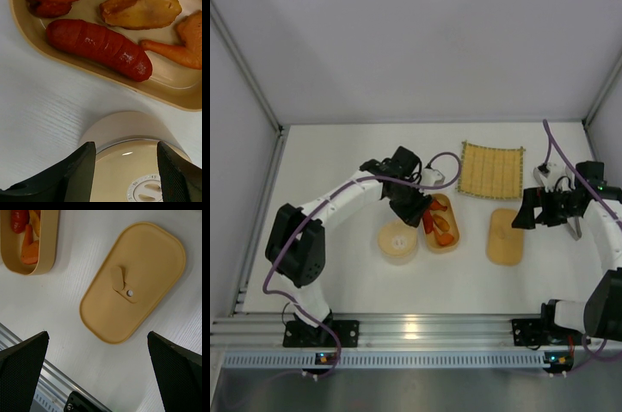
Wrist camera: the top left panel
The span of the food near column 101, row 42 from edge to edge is 0.028 m.
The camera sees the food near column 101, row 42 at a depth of 0.167 m.
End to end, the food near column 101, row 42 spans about 0.091 m.
